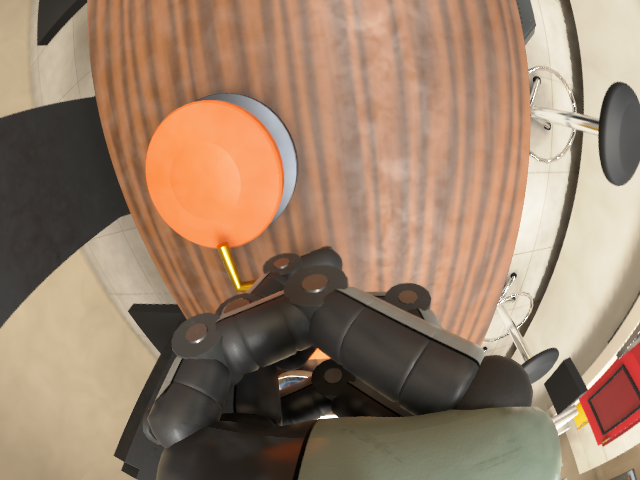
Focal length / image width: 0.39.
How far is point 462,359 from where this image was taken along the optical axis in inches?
1.46

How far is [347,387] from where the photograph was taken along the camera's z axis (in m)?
0.081

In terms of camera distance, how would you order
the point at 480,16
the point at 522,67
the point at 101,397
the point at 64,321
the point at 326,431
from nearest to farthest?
the point at 326,431 < the point at 480,16 < the point at 522,67 < the point at 64,321 < the point at 101,397

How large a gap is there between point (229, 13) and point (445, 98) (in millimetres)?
376

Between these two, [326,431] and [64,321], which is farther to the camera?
[64,321]

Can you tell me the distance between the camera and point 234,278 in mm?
386

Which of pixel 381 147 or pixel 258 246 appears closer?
pixel 381 147

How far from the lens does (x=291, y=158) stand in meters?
0.383

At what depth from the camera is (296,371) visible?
0.665 metres

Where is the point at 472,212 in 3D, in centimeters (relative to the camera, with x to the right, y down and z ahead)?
(29.2, -5.3, 42.2)

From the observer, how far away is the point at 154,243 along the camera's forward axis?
495mm

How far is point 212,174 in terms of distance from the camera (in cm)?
32.1

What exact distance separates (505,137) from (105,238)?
2213mm

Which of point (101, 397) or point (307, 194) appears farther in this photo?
point (101, 397)

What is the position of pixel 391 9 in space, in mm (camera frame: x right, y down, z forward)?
(109, -352, 261)

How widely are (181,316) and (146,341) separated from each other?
5.788 ft

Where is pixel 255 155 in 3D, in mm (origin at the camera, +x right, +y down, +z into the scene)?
(-86, -112, 315)

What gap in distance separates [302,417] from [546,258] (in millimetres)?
2055

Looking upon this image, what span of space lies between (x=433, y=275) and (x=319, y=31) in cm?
50.4

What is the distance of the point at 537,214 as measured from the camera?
1156 mm

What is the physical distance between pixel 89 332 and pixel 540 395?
12.263 ft

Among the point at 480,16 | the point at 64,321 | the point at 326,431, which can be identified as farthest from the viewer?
the point at 64,321

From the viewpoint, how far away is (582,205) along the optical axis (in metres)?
0.892
